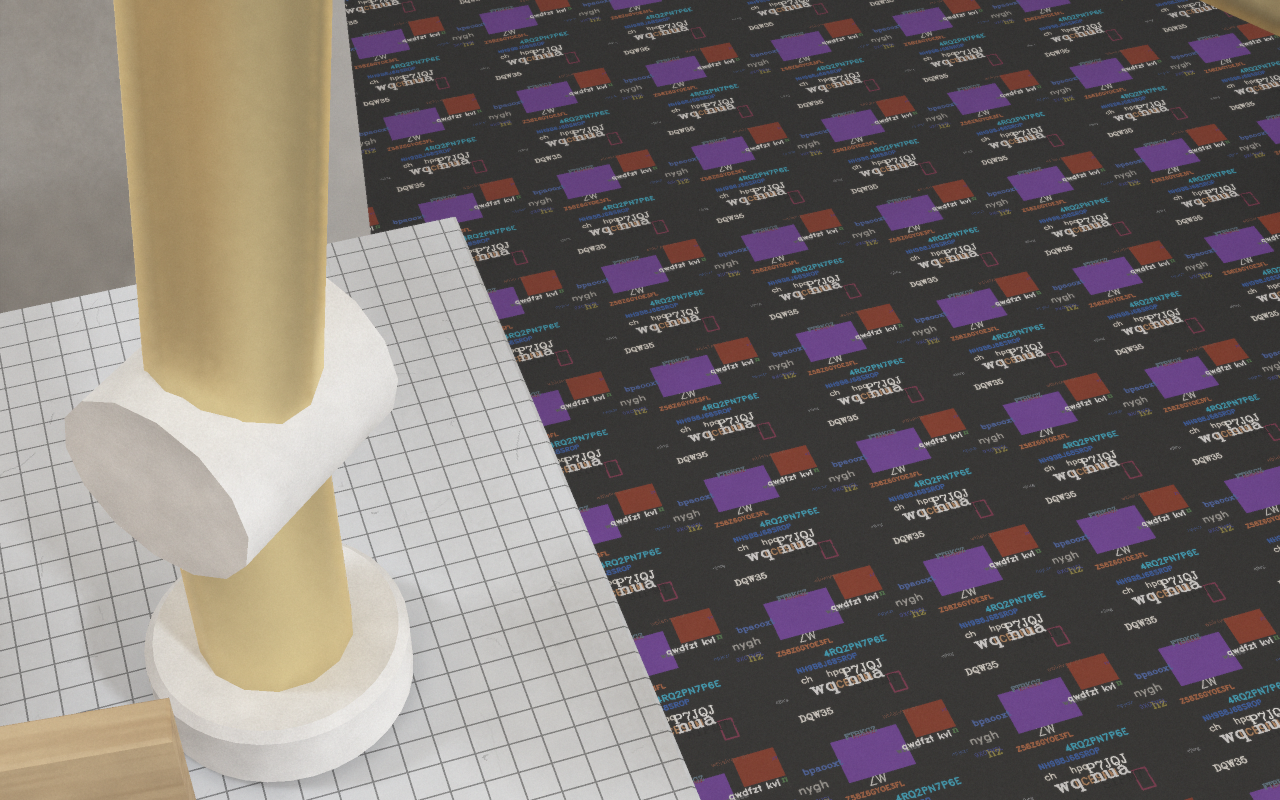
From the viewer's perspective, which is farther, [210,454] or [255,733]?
[255,733]

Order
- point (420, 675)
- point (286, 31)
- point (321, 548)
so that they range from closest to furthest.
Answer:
point (286, 31)
point (321, 548)
point (420, 675)

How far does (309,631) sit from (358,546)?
11.9 centimetres

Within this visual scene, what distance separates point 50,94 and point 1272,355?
124.6 centimetres

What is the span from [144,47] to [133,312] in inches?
18.33

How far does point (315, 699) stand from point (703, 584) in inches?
40.37

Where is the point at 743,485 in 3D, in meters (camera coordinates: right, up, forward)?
(0.097, -0.080, 1.925)

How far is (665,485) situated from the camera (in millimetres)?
1924

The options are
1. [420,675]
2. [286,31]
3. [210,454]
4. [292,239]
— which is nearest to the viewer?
[286,31]

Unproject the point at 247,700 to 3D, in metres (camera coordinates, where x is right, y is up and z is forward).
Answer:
(-0.160, -0.123, 0.835)

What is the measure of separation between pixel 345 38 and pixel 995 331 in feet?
2.908

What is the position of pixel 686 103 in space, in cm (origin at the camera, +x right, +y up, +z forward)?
(5.3, 33.6, 232.2)

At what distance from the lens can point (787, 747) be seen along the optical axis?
172.3 centimetres

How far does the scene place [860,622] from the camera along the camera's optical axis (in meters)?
1.815

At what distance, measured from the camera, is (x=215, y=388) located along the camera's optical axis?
70.4 cm

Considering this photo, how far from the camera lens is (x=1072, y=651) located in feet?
5.890

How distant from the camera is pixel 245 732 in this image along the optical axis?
82.5 centimetres

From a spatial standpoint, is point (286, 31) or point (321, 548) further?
point (321, 548)

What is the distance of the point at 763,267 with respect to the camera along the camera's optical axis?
2.134 metres

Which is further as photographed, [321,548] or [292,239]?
[321,548]

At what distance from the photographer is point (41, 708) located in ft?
2.865

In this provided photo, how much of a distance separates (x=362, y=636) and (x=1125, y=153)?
1.600 metres

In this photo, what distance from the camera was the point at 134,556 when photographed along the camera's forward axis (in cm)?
93.1
